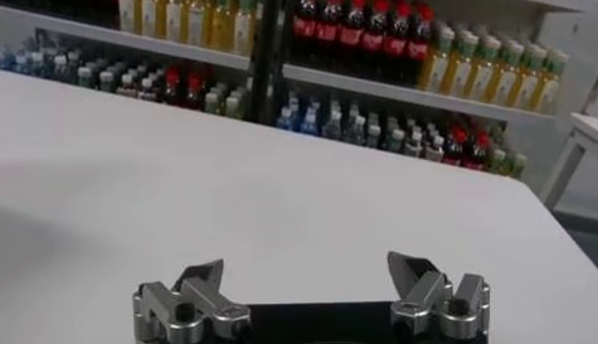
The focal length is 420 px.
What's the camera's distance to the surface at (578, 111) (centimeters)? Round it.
About 124 centimeters from the camera.
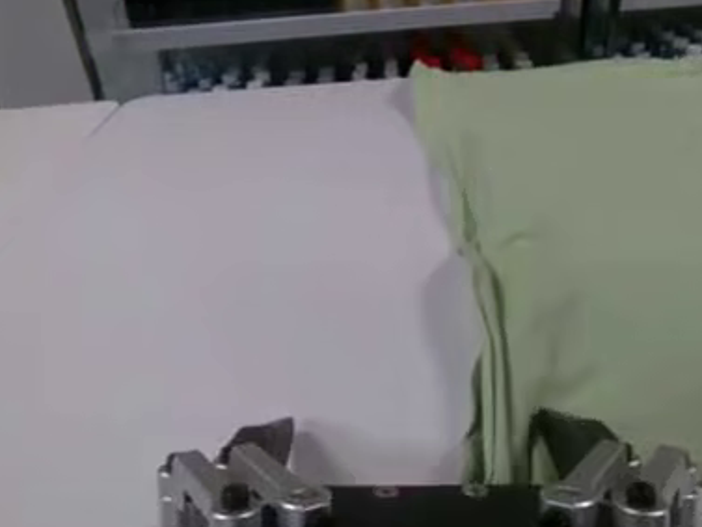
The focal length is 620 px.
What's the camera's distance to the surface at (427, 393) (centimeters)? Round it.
About 26 centimeters from the camera.
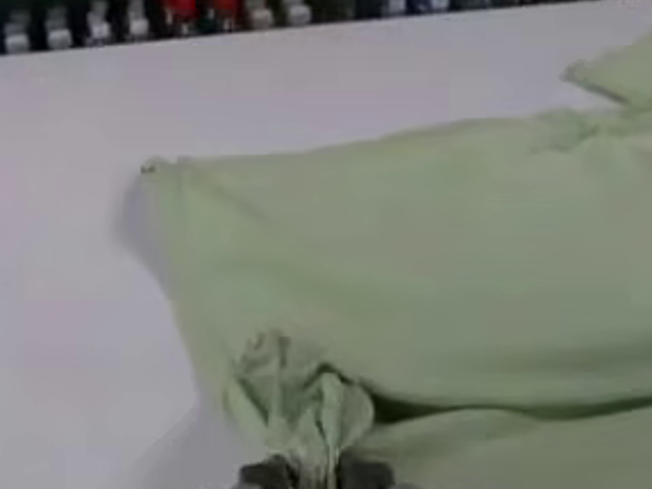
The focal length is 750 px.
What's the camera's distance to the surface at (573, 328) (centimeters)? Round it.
About 34 centimeters from the camera.
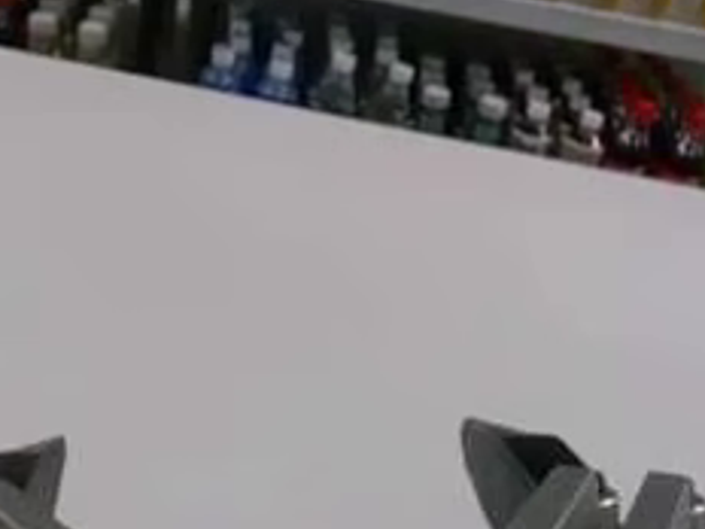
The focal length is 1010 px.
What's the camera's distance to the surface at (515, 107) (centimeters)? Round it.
About 149 centimeters from the camera.
